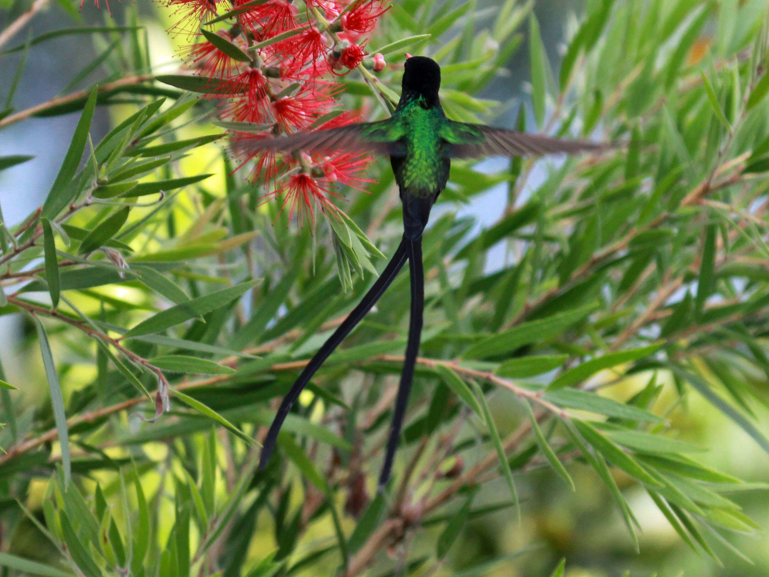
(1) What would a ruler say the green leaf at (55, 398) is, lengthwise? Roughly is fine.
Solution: 8 centimeters
